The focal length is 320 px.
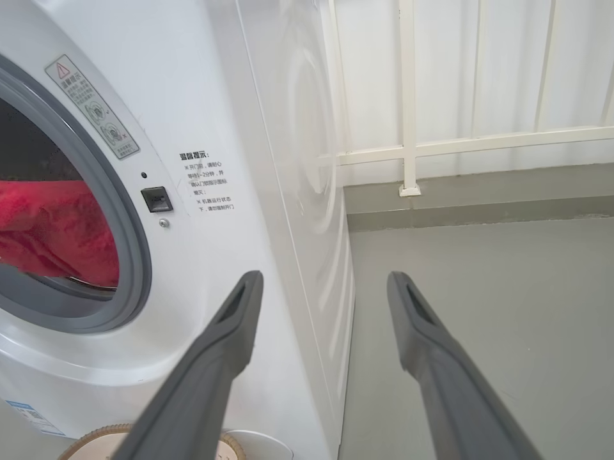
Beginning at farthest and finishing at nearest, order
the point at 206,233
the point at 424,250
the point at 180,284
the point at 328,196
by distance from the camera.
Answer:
the point at 424,250, the point at 328,196, the point at 180,284, the point at 206,233

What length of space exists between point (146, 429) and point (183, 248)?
25.2 centimetres

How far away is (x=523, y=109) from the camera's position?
0.962 metres

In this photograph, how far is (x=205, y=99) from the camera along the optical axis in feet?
0.654

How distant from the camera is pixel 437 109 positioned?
1002mm

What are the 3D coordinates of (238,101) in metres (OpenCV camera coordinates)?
(-0.047, -0.086, 0.207)

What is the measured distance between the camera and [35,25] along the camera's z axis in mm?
206

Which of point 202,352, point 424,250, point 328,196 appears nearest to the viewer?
point 202,352

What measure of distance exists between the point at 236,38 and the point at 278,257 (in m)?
0.164

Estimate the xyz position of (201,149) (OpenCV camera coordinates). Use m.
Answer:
(-0.074, -0.056, 0.217)

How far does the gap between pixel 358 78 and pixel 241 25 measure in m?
0.881

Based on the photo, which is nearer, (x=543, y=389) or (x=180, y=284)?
(x=180, y=284)

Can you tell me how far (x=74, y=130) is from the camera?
9.84 inches

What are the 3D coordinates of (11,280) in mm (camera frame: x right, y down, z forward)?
(-401, 68, 413)

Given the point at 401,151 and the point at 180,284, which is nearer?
the point at 180,284

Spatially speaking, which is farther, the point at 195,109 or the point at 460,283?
the point at 460,283

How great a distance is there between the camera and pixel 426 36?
90.6 centimetres

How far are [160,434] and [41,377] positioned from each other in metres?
0.561

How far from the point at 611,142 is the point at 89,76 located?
4.702 feet

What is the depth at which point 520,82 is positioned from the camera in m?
0.928

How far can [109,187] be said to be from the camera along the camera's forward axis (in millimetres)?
271

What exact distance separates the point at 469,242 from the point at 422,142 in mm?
373

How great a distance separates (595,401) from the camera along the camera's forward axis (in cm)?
47.3
